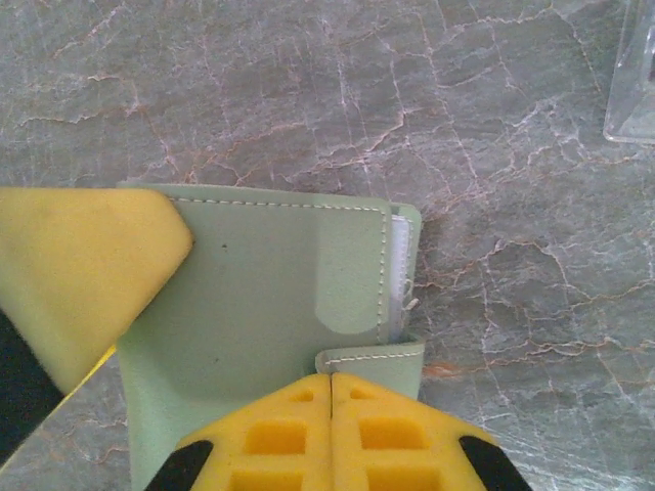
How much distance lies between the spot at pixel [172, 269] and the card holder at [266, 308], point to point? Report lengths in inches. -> 1.0 inches
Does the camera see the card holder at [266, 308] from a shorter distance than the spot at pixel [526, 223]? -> yep
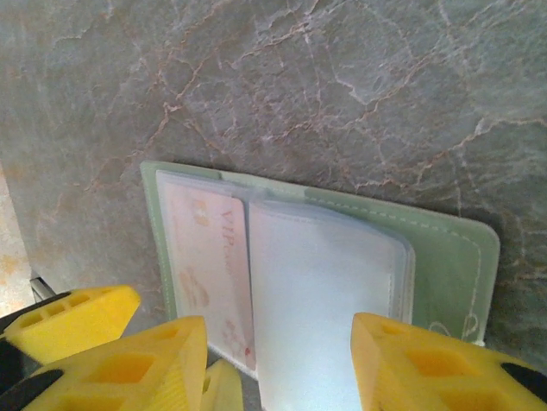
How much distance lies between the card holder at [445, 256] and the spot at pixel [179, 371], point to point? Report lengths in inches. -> 2.9 inches
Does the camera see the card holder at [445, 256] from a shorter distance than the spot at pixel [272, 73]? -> yep
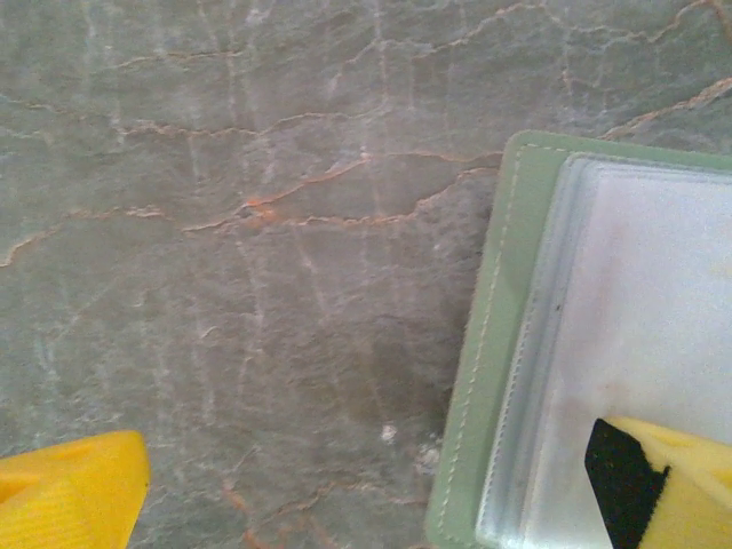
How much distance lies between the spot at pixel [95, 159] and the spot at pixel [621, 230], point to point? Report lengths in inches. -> 6.2 inches
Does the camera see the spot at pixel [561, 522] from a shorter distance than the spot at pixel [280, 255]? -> yep
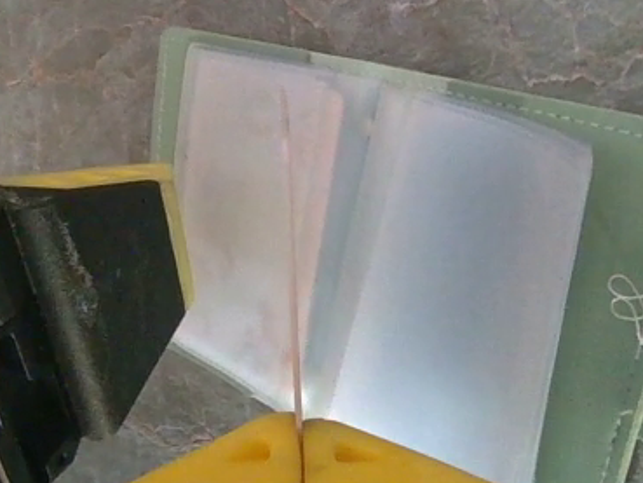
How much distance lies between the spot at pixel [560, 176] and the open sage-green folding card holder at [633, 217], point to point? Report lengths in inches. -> 0.6 inches
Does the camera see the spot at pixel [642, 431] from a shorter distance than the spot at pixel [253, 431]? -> nope
